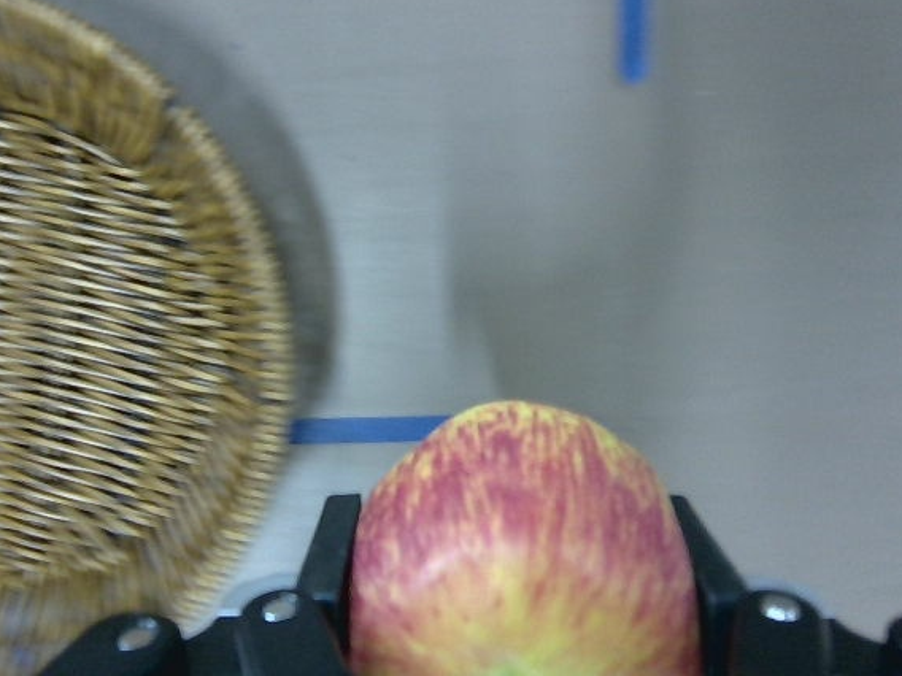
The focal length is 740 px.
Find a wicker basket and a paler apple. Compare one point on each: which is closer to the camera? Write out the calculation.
Wicker basket: at (105, 319), depth: about 26.6 cm
Paler apple: at (521, 548), depth: about 10.7 cm
Comparison: 10.7 < 26.6
Closer to the camera: paler apple
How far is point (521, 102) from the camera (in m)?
0.25
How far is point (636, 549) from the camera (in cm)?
11.0
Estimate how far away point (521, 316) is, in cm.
26.3
